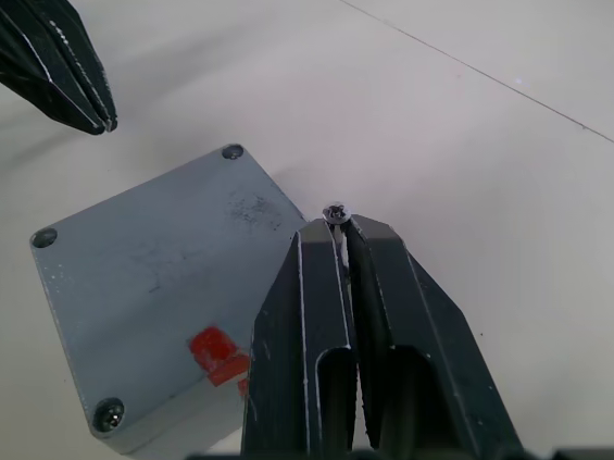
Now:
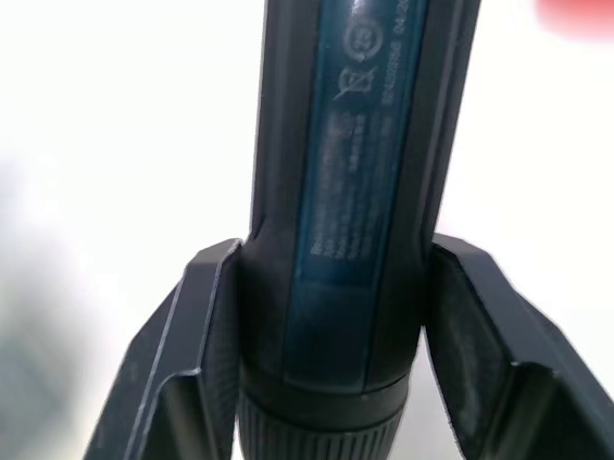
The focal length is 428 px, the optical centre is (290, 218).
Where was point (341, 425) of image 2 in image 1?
moved
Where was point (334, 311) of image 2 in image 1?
moved
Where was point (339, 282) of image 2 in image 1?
moved
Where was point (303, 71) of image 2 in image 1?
moved
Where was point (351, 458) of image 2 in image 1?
moved
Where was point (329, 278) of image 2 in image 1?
moved
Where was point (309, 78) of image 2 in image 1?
moved
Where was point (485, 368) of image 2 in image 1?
on the gripper
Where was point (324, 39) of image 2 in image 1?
moved
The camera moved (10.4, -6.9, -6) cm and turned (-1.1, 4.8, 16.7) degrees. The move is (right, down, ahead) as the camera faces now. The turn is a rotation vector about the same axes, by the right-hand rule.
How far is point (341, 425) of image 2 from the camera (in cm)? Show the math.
In image 1: it moved, so can't triangulate
Depth by eye ≈ 8.0 cm
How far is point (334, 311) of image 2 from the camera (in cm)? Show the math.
In image 1: it moved, so can't triangulate
Depth by eye ≈ 7.0 cm
